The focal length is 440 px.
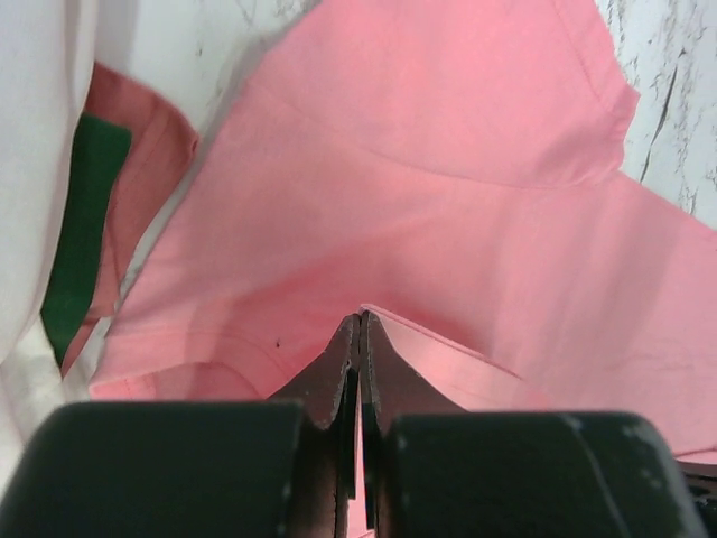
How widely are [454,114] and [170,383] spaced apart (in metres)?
0.188

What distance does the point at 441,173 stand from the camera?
230mm

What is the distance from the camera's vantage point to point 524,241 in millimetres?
269

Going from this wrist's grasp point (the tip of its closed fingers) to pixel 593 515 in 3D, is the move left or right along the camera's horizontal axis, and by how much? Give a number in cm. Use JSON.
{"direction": "right", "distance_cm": 1.7}

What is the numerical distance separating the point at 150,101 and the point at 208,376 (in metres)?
0.118

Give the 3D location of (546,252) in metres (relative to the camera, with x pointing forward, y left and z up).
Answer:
(0.280, -0.116, 0.012)

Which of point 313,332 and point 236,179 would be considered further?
point 313,332

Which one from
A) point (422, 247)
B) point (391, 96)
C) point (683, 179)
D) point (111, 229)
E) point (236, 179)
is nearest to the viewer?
point (111, 229)

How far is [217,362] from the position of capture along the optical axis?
7.90 inches

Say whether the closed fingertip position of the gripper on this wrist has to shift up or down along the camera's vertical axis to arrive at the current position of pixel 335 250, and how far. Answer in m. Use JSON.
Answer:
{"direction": "up", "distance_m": 0.028}

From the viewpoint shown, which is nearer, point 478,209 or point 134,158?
point 134,158

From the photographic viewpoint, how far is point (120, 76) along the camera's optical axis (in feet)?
0.509

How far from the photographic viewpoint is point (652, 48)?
0.919 ft

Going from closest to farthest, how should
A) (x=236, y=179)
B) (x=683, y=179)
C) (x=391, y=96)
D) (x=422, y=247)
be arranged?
(x=236, y=179), (x=391, y=96), (x=422, y=247), (x=683, y=179)

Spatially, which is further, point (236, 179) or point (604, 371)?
point (604, 371)

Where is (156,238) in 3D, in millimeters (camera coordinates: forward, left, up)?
(176, 84, 13)

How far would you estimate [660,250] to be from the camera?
0.336 metres

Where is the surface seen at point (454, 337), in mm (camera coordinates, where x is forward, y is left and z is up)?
(262, -53, -40)

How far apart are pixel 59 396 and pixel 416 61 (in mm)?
205

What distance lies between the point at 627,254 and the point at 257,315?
0.887 ft

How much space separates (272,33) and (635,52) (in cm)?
23.3

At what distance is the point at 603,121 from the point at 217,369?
0.883ft

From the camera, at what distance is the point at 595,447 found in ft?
0.104

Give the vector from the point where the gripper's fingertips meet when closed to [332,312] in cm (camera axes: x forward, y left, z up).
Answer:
(7.2, 1.5, -0.2)

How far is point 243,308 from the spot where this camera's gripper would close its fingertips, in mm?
74

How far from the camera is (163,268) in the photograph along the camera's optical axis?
0.584ft

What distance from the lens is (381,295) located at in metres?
0.231
